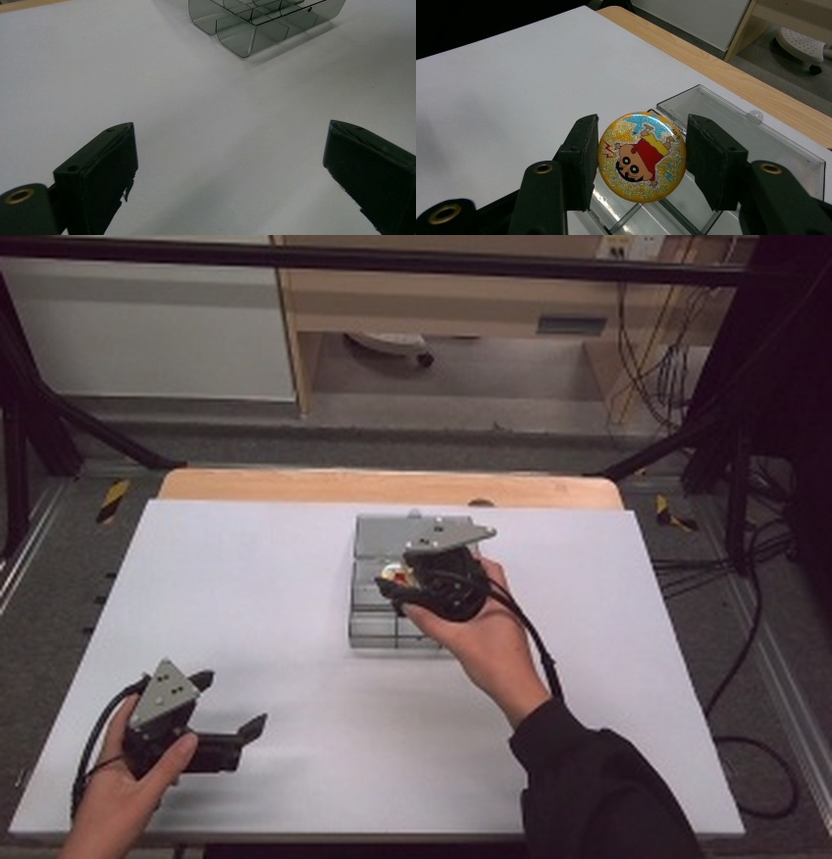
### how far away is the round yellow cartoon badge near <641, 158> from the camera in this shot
8.6 centimetres

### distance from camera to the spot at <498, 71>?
34.5 centimetres

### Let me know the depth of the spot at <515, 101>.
30.5 centimetres

